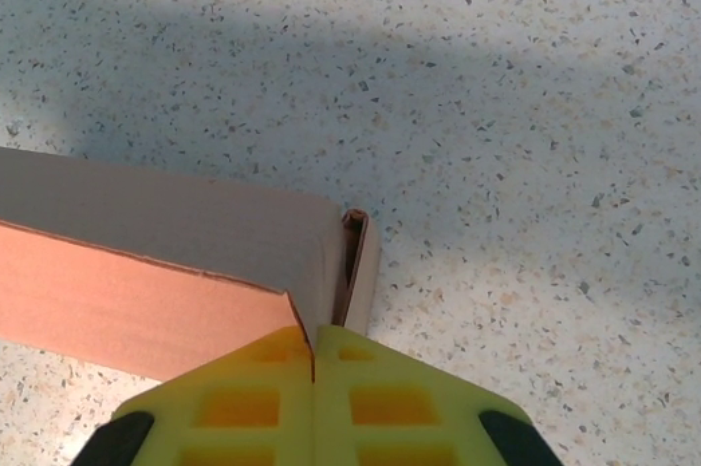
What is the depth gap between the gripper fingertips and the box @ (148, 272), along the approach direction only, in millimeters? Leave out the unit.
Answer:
9
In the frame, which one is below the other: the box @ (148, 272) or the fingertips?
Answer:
The fingertips
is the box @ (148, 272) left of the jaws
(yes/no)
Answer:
Yes
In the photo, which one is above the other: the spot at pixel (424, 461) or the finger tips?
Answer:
The finger tips
